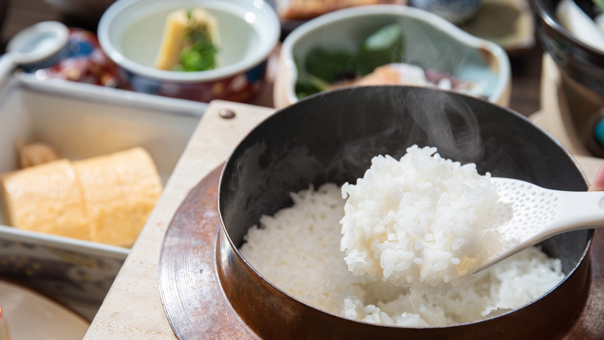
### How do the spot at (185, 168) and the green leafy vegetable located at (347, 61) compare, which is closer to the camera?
spot at (185, 168)

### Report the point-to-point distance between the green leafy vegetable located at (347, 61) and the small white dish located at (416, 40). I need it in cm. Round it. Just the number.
4

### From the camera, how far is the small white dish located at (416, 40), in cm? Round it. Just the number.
41

